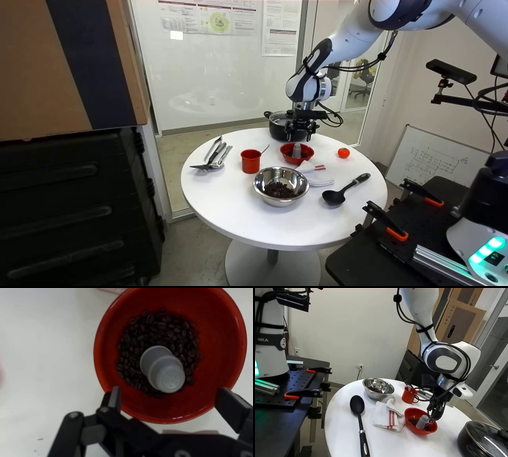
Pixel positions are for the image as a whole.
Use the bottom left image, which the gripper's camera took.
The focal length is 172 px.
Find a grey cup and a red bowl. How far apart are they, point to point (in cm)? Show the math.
Grey cup: pixel (162, 370), depth ≈ 16.9 cm
Red bowl: pixel (219, 341), depth ≈ 21.0 cm
Difference across the image ≈ 8.4 cm
Depth difference = 21.0 − 16.9 = 4.1 cm
Straight-line distance = √(difference across the image² + depth difference²) = √(8.4² + 4.1²) = 9.3 cm
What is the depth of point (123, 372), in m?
0.23
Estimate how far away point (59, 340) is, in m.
0.23
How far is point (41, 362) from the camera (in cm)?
24.1
